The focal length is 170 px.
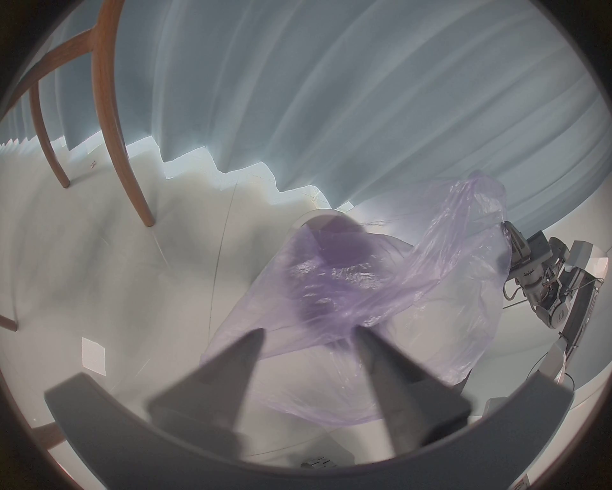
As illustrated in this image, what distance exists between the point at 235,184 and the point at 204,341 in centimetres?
42.7

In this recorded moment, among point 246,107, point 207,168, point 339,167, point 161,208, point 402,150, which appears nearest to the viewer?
point 246,107

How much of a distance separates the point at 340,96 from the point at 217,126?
30.8 centimetres

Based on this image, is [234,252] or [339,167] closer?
[234,252]

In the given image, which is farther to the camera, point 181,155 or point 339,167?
point 339,167

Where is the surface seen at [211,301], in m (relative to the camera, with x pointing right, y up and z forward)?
(-0.206, -0.124, 0.322)

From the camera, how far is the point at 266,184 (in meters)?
0.531

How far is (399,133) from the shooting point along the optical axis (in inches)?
14.02

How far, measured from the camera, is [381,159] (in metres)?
0.424

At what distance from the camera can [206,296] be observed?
1.051ft

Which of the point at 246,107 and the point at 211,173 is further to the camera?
the point at 211,173

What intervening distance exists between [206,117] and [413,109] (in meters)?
0.543

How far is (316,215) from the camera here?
250 millimetres

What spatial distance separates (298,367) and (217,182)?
552 millimetres

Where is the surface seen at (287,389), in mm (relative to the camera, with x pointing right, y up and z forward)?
(-44, -346, 317)

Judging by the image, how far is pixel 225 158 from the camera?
14.59 inches

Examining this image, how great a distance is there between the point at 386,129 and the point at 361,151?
100 millimetres

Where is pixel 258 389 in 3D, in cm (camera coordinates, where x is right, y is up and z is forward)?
(-10.6, -32.3, 28.8)

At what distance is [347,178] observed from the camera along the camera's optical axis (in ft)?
1.704

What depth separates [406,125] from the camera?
33.4 centimetres

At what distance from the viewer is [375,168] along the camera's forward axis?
1.465 feet

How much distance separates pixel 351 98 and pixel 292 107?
0.538 feet

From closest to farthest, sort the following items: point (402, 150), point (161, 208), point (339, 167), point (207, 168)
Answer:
point (161, 208) → point (402, 150) → point (207, 168) → point (339, 167)
